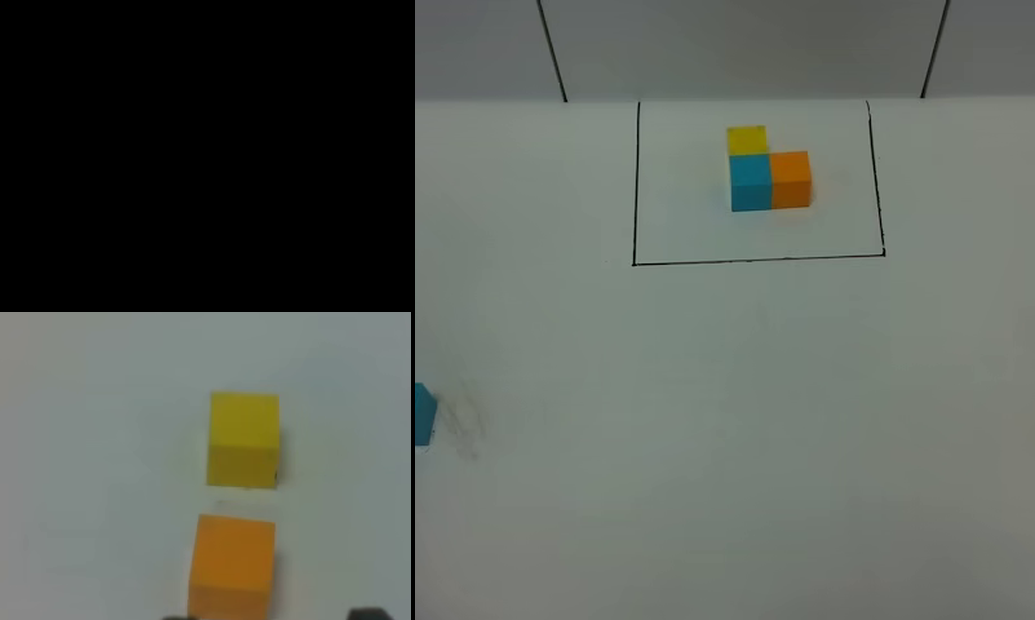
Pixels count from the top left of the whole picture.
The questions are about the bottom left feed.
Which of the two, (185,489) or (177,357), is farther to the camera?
(177,357)

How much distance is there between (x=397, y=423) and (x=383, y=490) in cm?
5.7

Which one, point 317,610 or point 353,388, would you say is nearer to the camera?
point 317,610

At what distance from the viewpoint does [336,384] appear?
0.500 metres

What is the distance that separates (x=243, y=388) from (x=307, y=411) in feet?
0.152

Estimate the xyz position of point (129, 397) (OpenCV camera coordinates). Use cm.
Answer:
(-5.0, -4.5, 48.7)

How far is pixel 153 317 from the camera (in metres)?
0.536

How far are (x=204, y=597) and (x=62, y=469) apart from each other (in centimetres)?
13.3

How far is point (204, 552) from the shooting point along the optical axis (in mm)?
368

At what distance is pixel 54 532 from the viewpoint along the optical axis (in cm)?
42.1

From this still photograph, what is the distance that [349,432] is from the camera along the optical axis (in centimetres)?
47.4

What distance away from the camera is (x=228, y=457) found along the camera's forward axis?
0.421 meters

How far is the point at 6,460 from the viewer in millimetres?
451

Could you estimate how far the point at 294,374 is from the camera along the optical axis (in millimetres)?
505

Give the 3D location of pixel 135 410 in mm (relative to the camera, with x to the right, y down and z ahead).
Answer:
(-45, -36, 479)

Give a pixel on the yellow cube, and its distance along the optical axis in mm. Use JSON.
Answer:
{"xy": [243, 439], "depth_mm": 414}

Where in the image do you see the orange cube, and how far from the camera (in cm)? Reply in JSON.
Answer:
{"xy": [231, 568], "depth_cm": 36.3}

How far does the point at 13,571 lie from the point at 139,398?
143 mm
